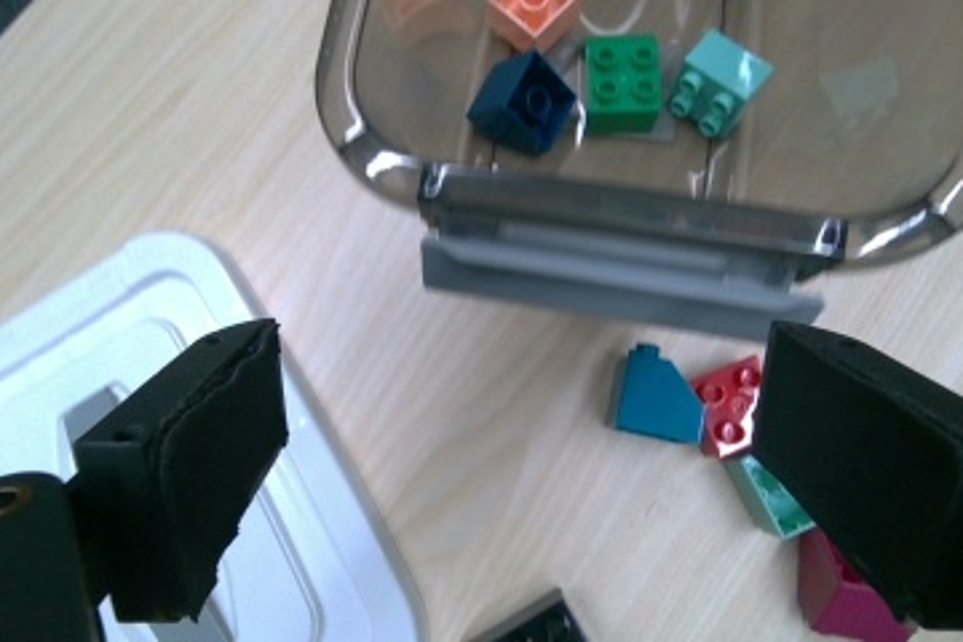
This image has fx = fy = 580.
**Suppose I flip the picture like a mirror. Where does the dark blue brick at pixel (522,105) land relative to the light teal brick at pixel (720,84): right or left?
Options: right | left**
right

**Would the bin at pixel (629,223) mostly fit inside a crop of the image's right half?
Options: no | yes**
yes

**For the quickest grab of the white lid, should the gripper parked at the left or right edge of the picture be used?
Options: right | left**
left

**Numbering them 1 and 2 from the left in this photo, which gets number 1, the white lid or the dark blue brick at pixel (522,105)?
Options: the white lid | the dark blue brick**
the white lid

